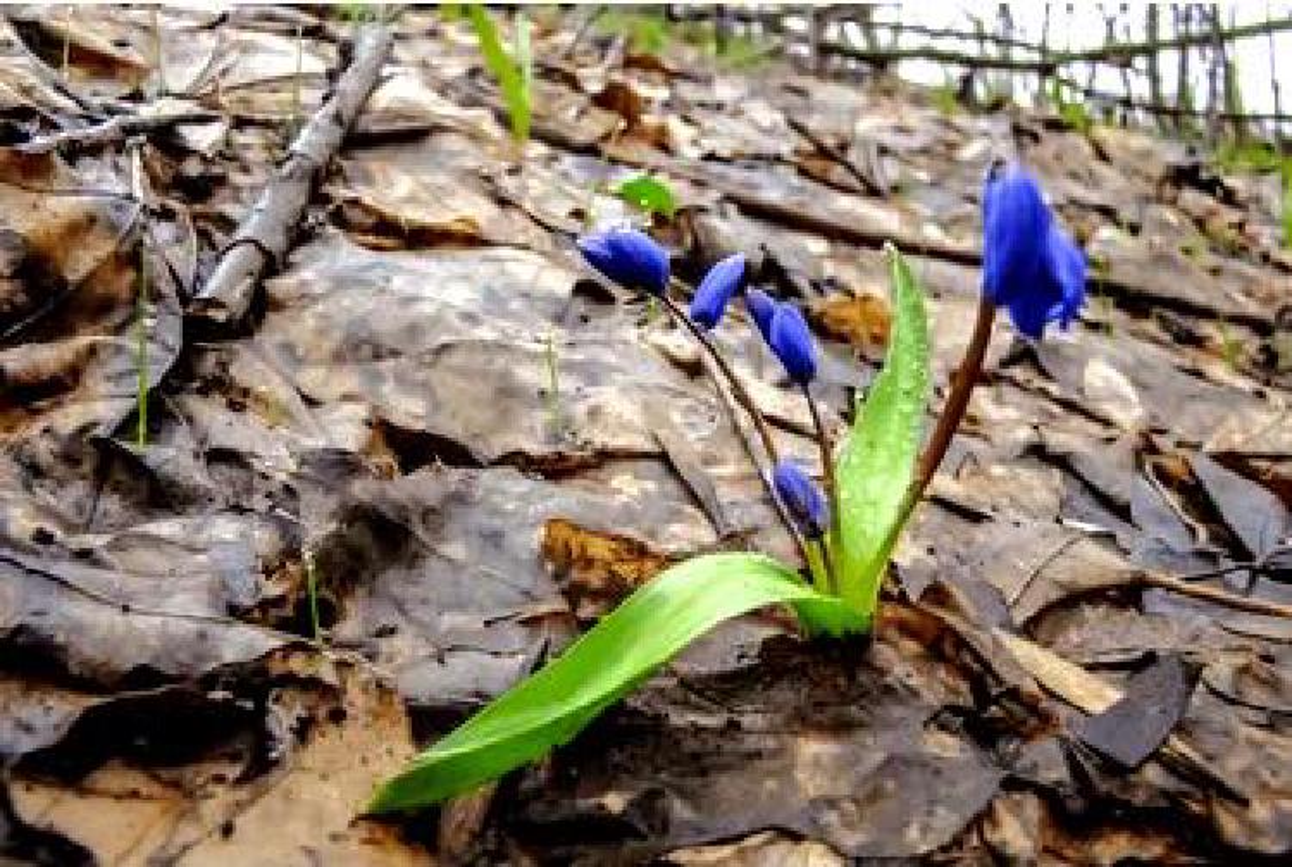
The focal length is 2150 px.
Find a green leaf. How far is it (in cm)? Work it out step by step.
Pixel: (598, 671)
Endpoints: (371, 812), (777, 564)
Span in pixels = √((777 - 371)² + (812 - 564)²) = 476 px
True span ≈ 4.7 cm
Distance = focal length × true span / span in pixels = 2150 × 4.7 / 476 = 21.2 cm
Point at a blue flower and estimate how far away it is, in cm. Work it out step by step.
Pixel: (1027, 255)
Endpoints: (1000, 168), (1049, 321)
Span in pixels = √((1049 - 1000)² + (321 - 168)²) = 161 px
True span ≈ 1.7 cm
Distance = focal length × true span / span in pixels = 2150 × 1.7 / 161 = 22.7 cm
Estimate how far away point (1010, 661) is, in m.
0.245
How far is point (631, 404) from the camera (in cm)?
29.6
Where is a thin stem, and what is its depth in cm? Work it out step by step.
Pixel: (757, 421)
Endpoints: (664, 293), (815, 580)
Span in pixels = √((815 - 664)² + (580 - 293)²) = 324 px
True span ≈ 3.8 cm
Distance = focal length × true span / span in pixels = 2150 × 3.8 / 324 = 25.2 cm
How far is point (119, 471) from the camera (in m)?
0.246
